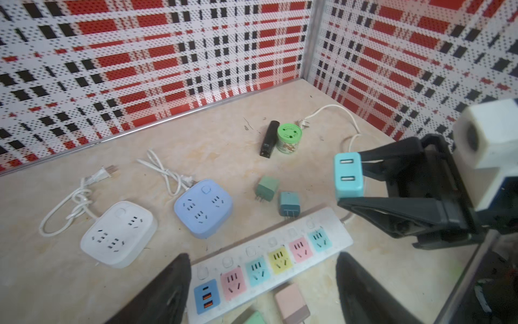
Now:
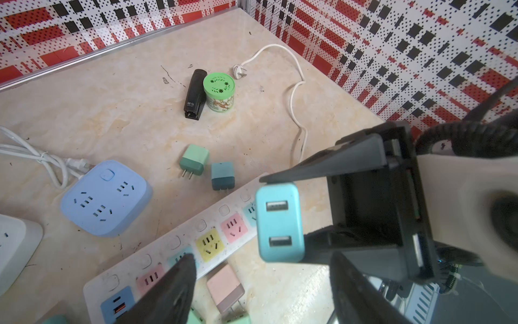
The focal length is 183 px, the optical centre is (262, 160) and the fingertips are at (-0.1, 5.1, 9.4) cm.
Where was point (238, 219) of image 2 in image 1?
[304, 243]
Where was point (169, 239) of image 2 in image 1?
[247, 248]
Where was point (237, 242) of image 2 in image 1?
[304, 263]
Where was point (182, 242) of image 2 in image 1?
[257, 252]
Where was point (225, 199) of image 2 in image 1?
[292, 224]
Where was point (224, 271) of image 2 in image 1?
[291, 288]
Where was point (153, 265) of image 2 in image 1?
[234, 267]
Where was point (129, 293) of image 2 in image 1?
[214, 285]
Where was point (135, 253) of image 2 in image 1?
[221, 253]
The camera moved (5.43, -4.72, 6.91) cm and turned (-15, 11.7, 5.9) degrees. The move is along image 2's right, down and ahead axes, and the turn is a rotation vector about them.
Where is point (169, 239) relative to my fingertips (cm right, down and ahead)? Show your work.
Same point in image 1: (247, 248)
Lens distortion: small
Without the rotation = (247, 248) rotated by (15, -11.7, -5.9) degrees = (217, 199)
Disparity in x = 217 - 169 = 48 px
Pixels from centre = 217 - 262 = -45 px
Depth = (focal length × move right - pixels from centre × move ahead) / disparity = (183 × 5.43 - (-45) × 6.91) / 48 = (993.69 - (-310.95)) / 48 = 1304.64 / 48 = 27.2 cm
Right of the camera ≈ -14.1 cm
Down from the camera ≈ 11.1 cm
Offset = (right, down, depth) - fingertips = (-14.1, 11.1, 27.2) - (-0.1, 5.1, 9.4) = (-14.0, 6.0, 17.8) cm
Between the fingers? no
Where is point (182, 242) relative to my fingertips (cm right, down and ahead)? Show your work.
Same point in image 1: (257, 252)
Lens distortion: small
Without the rotation = (257, 252) rotated by (15, -11.7, -5.9) degrees = (227, 201)
Disparity in x = 227 - 182 = 45 px
Pixels from centre = 227 - 262 = -35 px
Depth = (focal length × move right - pixels from centre × move ahead) / disparity = (183 × 5.43 - (-35) × 6.91) / 45 = (993.69 - (-241.85)) / 45 = 1235.54 / 45 = 27.5 cm
Right of the camera ≈ -12.2 cm
Down from the camera ≈ 11.7 cm
Offset = (right, down, depth) - fingertips = (-12.2, 11.7, 27.5) - (-0.1, 5.1, 9.4) = (-12.1, 6.6, 18.1) cm
Between the fingers? no
